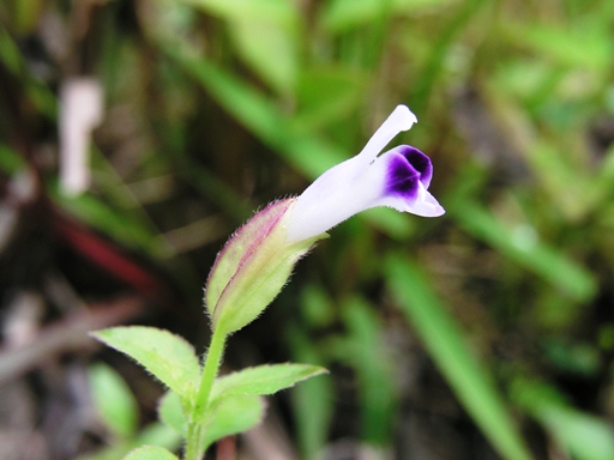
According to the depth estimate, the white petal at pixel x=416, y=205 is 75 millimetres from the camera.
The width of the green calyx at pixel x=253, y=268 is 5 millimetres.
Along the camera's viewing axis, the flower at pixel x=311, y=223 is 77 millimetres out.
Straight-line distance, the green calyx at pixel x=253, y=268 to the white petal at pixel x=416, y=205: 12 millimetres.
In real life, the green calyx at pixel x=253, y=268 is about 11 millimetres long.
